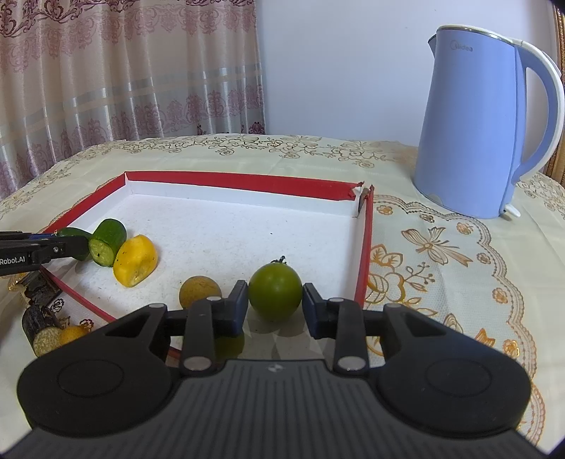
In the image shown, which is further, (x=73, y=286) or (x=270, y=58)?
(x=270, y=58)

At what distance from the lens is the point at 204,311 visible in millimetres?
84

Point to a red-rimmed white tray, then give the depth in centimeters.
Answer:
[233,180], 28.3 centimeters

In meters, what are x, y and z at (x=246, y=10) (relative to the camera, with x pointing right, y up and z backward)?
(-0.138, 1.034, -0.951)

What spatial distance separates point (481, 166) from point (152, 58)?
1.054 metres

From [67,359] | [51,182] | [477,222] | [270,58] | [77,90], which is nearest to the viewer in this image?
[67,359]

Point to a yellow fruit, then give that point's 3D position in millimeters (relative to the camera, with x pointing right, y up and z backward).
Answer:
(136, 261), at (-112, -30, -191)

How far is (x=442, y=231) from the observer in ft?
0.781

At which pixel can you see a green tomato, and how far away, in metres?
[275, 291], 0.132 metres

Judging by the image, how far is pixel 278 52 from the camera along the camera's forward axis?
103.5 cm

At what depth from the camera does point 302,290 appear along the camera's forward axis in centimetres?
13.4

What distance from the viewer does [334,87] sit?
0.960 metres

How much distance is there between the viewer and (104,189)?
11.72 inches

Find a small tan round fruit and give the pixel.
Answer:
(200, 291)

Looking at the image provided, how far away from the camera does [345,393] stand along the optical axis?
0.046 meters

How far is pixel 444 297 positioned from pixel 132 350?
0.658 feet

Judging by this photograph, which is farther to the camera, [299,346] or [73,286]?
[73,286]

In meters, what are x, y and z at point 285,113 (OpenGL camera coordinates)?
(0.050, 0.537, -1.192)

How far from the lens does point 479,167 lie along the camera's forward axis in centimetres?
23.3

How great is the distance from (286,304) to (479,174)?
275 mm

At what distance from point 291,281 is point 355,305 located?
0.167 ft

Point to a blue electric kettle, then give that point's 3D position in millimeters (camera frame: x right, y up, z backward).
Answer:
(473, 130), at (226, 107, -222)

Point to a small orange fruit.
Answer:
(72, 334)
